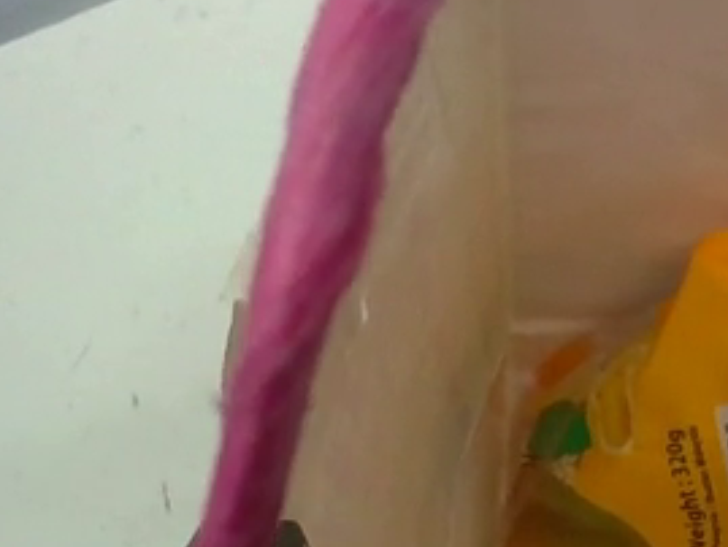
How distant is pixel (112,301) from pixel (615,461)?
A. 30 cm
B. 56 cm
A
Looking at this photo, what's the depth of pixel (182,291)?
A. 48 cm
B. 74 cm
A
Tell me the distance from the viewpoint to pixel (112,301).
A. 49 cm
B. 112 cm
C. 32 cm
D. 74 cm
A
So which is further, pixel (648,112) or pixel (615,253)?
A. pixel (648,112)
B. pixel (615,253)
B
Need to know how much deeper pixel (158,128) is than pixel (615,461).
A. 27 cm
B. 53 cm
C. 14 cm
A
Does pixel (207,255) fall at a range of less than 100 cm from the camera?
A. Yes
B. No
A
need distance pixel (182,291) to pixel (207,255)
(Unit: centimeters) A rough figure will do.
2 cm
